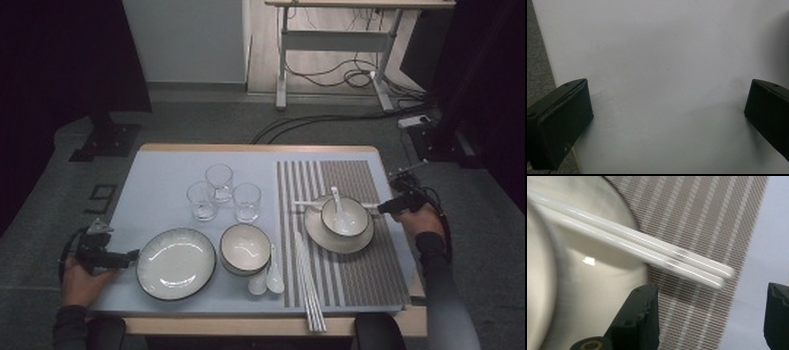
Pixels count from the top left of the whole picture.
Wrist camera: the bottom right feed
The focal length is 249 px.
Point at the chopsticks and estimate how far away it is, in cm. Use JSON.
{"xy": [638, 244], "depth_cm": 13.8}
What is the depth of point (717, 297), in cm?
17.1
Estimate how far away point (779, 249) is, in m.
0.179
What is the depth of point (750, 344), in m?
0.167
